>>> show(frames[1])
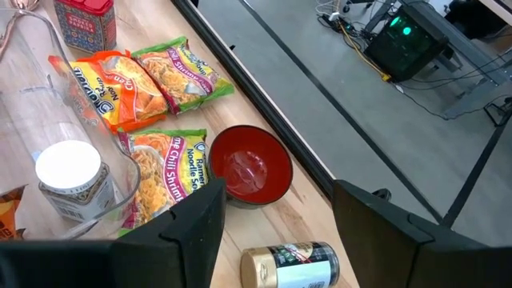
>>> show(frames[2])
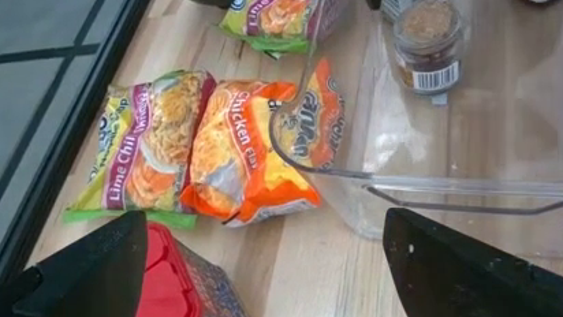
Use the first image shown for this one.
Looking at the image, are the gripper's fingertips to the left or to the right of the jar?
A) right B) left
A
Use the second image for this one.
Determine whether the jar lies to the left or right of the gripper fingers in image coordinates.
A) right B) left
A
